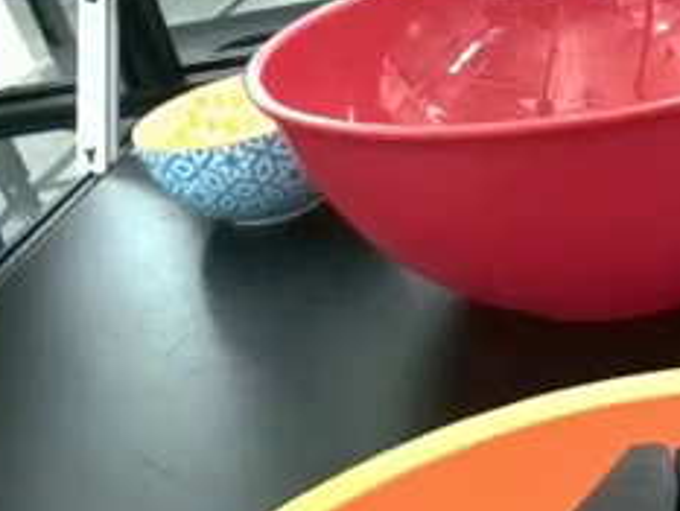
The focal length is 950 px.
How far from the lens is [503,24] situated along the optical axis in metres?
0.470

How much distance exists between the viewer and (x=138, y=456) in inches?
15.59

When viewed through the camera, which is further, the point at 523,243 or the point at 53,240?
the point at 53,240

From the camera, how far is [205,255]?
0.552 m

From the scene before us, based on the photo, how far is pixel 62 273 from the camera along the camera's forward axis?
58.8cm

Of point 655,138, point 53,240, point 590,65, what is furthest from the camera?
point 53,240

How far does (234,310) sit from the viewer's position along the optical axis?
1.589ft

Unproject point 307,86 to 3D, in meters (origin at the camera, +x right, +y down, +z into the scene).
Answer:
(-0.010, -0.069, 0.408)

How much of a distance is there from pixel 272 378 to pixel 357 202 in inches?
4.73

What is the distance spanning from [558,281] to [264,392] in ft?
0.478

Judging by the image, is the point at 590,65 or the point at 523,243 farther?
the point at 590,65

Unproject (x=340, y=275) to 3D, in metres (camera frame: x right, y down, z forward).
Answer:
(0.002, 0.011, 0.484)

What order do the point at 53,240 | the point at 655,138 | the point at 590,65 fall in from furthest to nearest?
the point at 53,240 → the point at 590,65 → the point at 655,138

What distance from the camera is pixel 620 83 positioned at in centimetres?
46.1

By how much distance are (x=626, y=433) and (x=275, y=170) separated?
35.4cm

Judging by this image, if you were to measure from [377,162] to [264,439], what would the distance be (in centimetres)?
13.4

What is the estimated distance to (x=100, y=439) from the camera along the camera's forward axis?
1.370 feet

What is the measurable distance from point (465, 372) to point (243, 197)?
0.193 metres

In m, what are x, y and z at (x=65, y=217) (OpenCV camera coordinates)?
(-0.169, -0.023, 0.669)

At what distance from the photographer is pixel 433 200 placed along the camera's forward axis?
0.988 ft

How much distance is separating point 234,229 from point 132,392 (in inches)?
5.96

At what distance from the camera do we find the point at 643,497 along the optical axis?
0.083m
